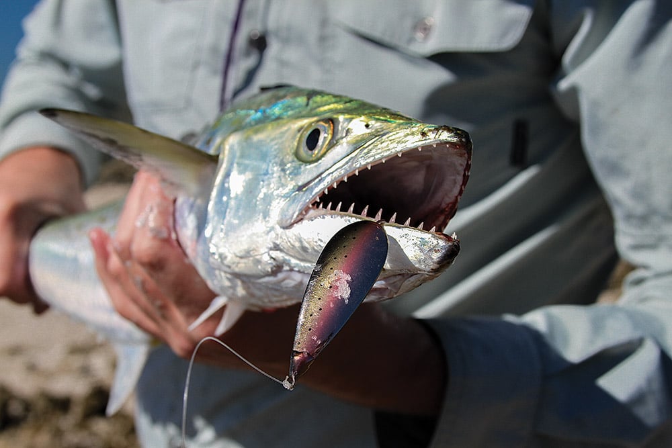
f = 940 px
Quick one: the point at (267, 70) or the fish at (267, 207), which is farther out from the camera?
point at (267, 70)
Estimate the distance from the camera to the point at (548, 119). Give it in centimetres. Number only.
97.1
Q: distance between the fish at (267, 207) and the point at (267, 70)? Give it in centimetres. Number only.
35.5
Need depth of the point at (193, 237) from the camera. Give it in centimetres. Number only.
72.8
